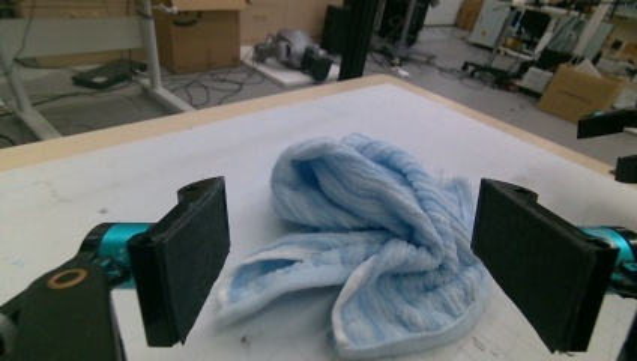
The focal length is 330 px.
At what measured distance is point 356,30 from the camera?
1321mm

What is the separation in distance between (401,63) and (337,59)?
88.9 centimetres

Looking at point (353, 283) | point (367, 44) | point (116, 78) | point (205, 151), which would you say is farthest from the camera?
point (116, 78)

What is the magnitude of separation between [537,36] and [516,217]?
425.9 centimetres

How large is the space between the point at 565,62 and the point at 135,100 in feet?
11.240

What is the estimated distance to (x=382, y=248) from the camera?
0.215 meters

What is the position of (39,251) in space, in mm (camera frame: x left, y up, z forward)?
(185, -47, 215)

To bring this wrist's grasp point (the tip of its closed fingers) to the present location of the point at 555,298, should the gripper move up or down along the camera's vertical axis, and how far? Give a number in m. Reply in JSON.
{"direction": "down", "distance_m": 0.017}

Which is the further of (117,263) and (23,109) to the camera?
(23,109)

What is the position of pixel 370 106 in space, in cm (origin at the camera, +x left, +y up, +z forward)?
(-8.1, 11.7, 51.4)

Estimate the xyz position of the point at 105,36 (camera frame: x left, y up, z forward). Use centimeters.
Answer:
(101.4, 68.5, 154.1)

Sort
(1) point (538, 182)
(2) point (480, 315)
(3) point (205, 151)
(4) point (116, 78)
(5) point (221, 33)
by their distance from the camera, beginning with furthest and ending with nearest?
(5) point (221, 33) → (4) point (116, 78) → (1) point (538, 182) → (3) point (205, 151) → (2) point (480, 315)

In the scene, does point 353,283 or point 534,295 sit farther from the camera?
point 353,283

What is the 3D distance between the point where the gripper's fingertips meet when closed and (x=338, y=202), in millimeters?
111

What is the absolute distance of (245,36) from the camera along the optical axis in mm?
2616

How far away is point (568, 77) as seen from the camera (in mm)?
2523

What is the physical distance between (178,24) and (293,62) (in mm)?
808

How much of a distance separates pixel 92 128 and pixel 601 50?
404.2 cm

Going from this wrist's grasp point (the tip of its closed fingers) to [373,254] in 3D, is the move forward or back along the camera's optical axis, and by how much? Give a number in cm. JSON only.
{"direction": "forward", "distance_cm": 10.0}

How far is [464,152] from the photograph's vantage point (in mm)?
429

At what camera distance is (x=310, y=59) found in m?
2.374

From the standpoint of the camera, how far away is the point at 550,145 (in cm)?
53.1

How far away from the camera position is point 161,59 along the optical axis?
2184 mm

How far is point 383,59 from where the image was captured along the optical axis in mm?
3248

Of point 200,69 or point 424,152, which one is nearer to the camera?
point 424,152

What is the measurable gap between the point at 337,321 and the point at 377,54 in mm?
3458

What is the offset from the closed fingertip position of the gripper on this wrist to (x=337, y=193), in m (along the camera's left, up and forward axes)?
(-0.003, -0.001, 0.107)
